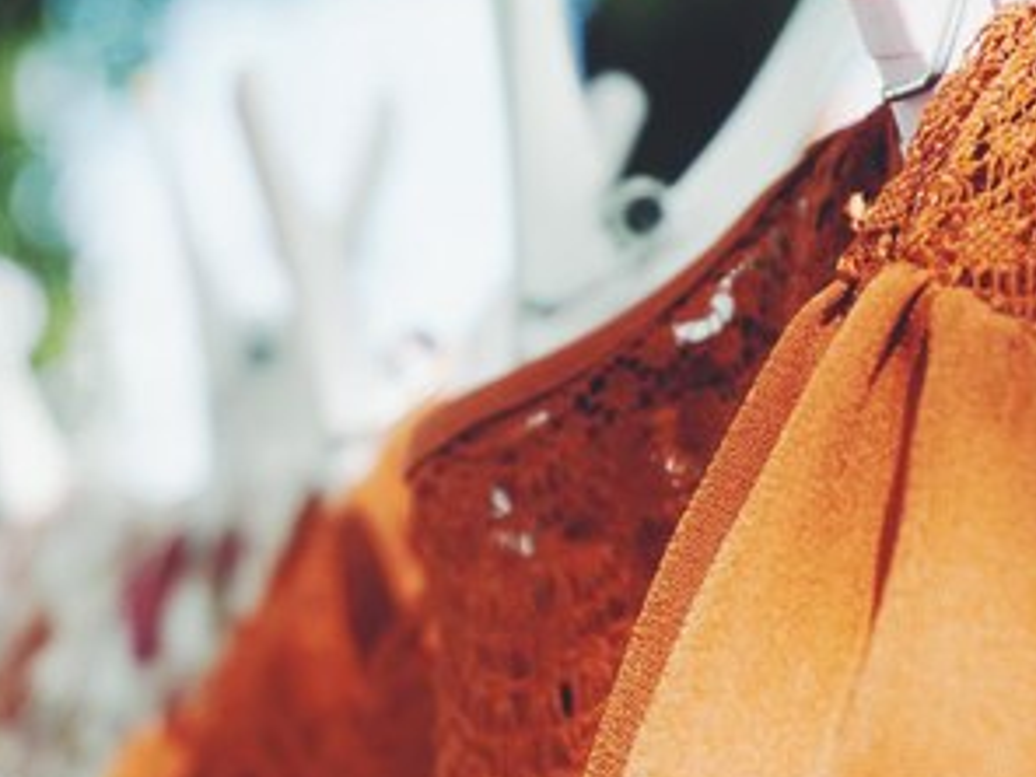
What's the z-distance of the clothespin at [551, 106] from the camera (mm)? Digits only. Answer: 426
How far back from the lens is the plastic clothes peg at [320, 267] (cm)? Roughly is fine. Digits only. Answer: 54
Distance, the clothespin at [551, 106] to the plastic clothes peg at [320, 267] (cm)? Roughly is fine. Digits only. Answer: 12
